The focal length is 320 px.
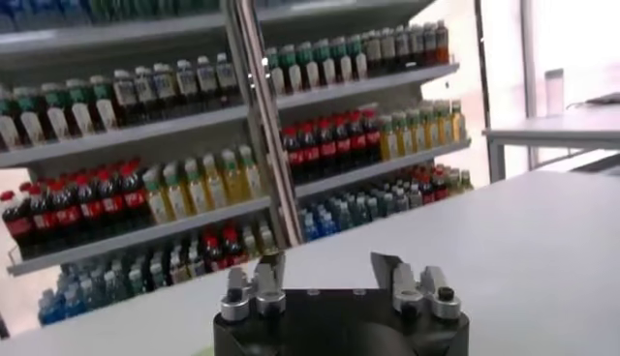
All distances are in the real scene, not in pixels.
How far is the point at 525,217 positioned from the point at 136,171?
119.7 centimetres

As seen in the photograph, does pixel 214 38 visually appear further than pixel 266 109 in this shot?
Yes

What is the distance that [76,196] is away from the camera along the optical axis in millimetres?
1083

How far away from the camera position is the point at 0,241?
145.6 cm

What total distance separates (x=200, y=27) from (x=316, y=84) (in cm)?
47.5

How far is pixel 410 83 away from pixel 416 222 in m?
1.38

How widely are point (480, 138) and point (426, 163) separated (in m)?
0.76

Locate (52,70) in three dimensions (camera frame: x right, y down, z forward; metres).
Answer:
(-1.009, -0.443, 1.241)

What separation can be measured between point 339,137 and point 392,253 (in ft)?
2.93

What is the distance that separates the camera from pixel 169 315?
439 mm

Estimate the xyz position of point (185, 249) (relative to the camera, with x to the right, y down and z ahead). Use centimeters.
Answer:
(-51.0, 27.0, 130.3)

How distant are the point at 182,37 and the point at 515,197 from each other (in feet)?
4.00

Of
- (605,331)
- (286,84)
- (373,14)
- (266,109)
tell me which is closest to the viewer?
(605,331)

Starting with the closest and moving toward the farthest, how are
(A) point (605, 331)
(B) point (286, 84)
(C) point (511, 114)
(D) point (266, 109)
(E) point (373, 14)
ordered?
1. (A) point (605, 331)
2. (D) point (266, 109)
3. (B) point (286, 84)
4. (E) point (373, 14)
5. (C) point (511, 114)

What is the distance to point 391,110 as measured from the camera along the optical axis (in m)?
1.59

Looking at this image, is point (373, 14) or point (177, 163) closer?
point (177, 163)

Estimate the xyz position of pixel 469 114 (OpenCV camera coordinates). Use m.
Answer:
(1.066, -0.458, 2.129)

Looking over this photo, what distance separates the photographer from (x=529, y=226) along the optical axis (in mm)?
485

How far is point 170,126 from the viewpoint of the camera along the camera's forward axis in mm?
1113

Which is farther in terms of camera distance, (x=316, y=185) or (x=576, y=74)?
(x=576, y=74)

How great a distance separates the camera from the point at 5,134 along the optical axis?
1.01m

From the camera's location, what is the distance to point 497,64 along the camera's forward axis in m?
2.15

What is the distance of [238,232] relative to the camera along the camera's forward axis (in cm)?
138.3
